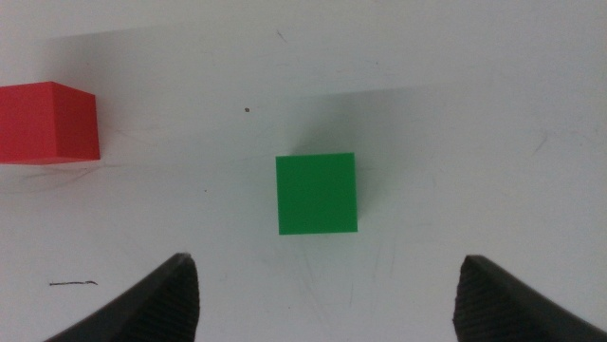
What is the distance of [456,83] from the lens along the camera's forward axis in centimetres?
31.0

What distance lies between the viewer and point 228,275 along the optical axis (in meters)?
0.323

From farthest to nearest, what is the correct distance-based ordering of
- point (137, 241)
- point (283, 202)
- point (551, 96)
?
point (137, 241) → point (551, 96) → point (283, 202)

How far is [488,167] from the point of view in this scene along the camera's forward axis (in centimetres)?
30.7

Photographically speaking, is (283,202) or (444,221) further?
(444,221)

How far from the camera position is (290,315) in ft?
1.049

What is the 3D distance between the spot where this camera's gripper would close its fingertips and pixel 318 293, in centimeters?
20.8

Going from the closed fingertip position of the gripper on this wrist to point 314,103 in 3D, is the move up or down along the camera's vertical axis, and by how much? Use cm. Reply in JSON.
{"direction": "up", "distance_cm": 8.2}

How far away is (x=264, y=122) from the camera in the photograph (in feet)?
1.056

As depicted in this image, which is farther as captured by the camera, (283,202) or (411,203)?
(411,203)

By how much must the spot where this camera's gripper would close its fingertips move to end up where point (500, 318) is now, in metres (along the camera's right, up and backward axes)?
(0.037, -0.001, 0.023)

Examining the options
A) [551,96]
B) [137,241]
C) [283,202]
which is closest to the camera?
[283,202]

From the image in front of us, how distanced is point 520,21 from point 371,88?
0.114 meters

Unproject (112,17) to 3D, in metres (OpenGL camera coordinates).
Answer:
(-0.148, 0.118, -0.333)

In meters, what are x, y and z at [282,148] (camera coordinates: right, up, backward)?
(-0.016, 0.017, -0.321)

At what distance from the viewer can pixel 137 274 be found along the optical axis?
0.329 metres

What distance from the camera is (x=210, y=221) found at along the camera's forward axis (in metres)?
0.324

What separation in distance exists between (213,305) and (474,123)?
234mm

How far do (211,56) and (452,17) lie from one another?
0.589ft

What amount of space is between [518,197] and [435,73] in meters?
0.105

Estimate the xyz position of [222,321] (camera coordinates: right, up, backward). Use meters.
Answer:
(-0.061, -0.113, -0.324)

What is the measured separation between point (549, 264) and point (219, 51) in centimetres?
28.4

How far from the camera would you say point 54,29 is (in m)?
0.336

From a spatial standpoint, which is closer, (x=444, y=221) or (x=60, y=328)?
(x=444, y=221)

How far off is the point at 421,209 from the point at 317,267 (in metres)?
0.087

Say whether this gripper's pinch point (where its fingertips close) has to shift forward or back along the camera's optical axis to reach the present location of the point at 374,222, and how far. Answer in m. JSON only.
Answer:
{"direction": "forward", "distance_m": 0.196}

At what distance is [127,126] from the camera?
331 mm
